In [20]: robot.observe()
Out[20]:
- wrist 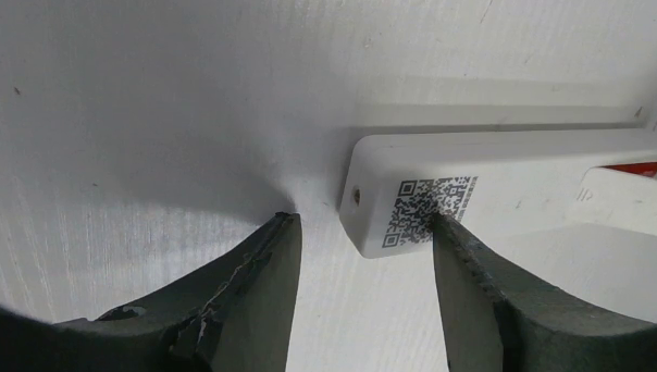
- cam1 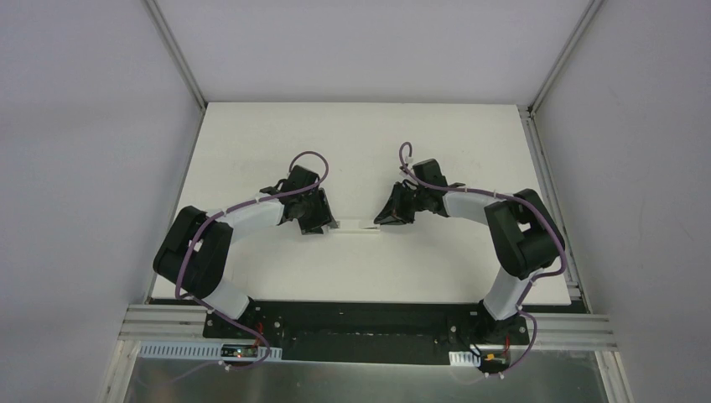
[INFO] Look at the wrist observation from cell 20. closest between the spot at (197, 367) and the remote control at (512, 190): the spot at (197, 367)
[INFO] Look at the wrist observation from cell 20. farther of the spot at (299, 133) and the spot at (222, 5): the spot at (299, 133)
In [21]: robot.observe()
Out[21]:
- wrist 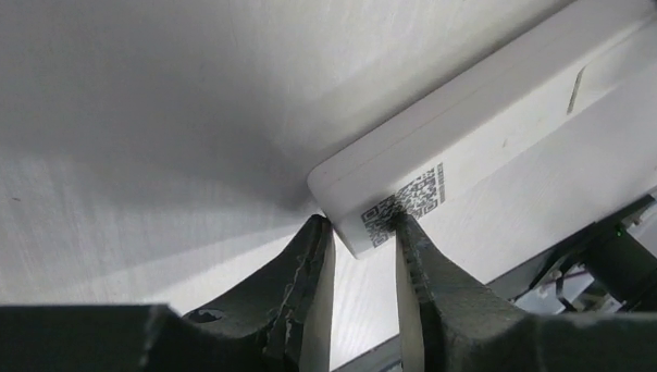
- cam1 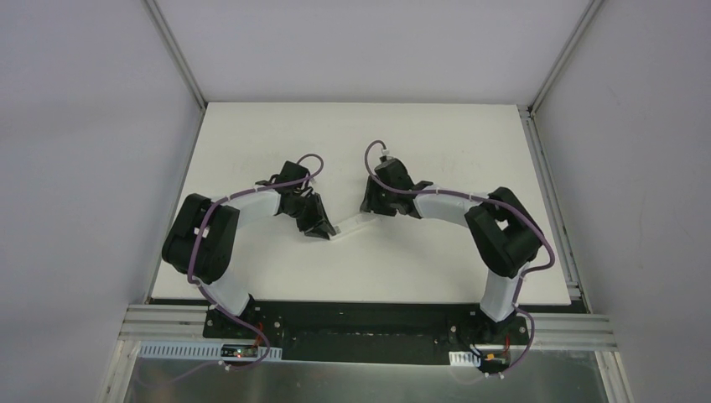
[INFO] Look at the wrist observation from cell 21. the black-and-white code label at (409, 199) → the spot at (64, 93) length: 9.1 centimeters
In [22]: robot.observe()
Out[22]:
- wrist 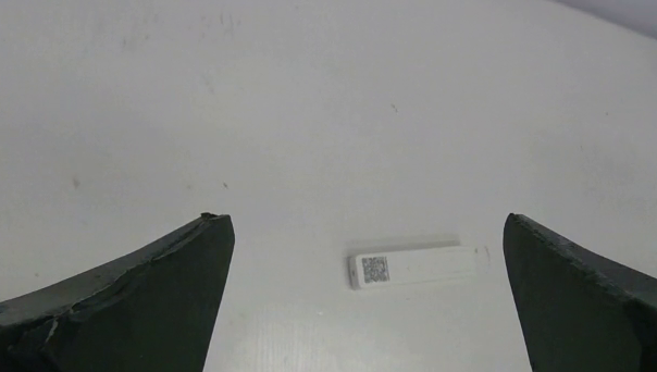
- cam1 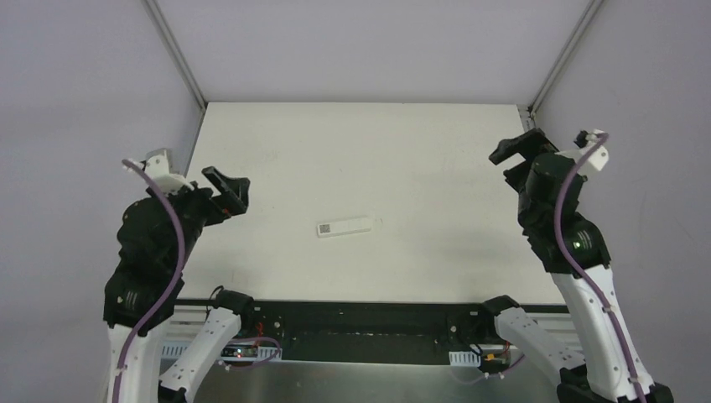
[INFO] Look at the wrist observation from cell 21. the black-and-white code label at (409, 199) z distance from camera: 14.0 centimeters
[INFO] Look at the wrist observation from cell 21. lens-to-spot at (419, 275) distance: 9.4 centimeters
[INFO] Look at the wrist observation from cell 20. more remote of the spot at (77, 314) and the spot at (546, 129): the spot at (546, 129)
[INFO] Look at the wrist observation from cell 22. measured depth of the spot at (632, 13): 78.5 centimeters
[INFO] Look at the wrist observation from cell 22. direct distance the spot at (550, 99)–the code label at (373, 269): 39.2 centimeters
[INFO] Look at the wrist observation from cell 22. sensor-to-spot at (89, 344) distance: 8.1 centimeters
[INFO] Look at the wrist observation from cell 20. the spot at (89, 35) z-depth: 10.3 centimeters
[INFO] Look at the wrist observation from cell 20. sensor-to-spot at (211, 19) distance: 10.9 centimeters
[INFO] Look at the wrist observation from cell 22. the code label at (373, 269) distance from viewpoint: 50.9 centimeters
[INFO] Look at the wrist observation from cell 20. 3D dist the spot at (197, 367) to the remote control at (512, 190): 11.9 centimeters
